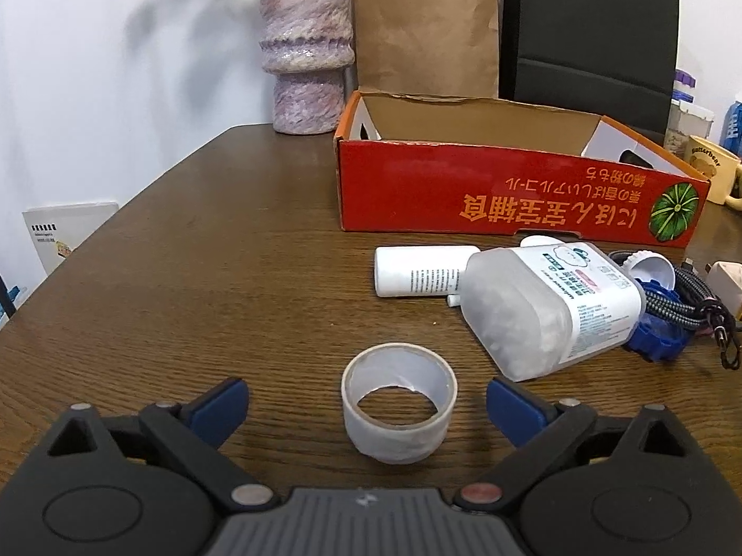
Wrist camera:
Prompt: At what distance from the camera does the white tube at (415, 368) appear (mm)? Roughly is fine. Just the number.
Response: 164

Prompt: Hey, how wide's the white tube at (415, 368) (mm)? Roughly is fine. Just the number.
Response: 41

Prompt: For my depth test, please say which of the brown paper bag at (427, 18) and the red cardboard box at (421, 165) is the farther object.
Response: brown paper bag

